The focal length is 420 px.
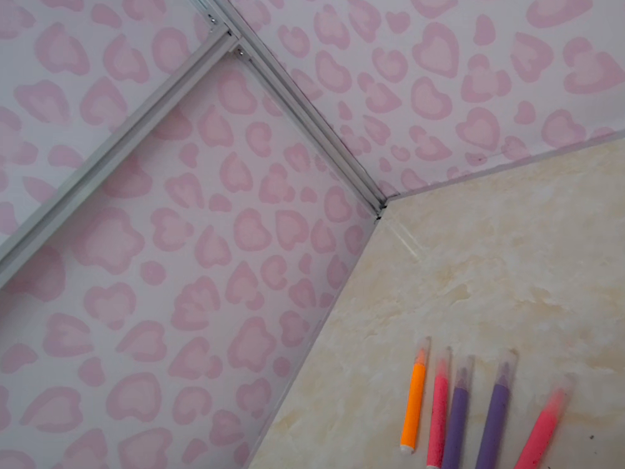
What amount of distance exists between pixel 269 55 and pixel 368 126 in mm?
207

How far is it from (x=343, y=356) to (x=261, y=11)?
1.762 feet

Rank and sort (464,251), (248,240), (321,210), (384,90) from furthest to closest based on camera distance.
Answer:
(321,210)
(248,240)
(384,90)
(464,251)

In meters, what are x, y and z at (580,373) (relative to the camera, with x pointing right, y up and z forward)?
(0.244, -0.118, 0.339)

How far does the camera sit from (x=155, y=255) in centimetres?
68.4

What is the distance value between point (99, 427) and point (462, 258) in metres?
0.552

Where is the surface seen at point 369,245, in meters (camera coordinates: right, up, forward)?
(0.112, -0.021, 0.790)

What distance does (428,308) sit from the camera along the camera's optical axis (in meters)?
0.549

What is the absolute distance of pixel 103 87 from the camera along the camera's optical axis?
677 millimetres

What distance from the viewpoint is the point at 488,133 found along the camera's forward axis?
0.640 metres

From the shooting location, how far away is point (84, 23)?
0.674m

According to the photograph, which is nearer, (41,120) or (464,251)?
(464,251)

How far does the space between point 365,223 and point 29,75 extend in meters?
0.578

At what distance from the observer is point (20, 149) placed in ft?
2.024

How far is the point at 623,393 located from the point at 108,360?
2.085 ft

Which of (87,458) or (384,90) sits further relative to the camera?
(384,90)

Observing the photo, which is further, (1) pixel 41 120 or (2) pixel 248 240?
(2) pixel 248 240

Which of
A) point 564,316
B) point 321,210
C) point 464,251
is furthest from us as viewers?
point 321,210

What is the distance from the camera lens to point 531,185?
55.5cm

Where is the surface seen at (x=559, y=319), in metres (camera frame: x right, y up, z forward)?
(0.253, -0.081, 0.390)

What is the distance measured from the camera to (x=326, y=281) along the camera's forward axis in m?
0.839

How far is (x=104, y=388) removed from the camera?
62.6 cm

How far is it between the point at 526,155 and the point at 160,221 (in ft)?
1.892
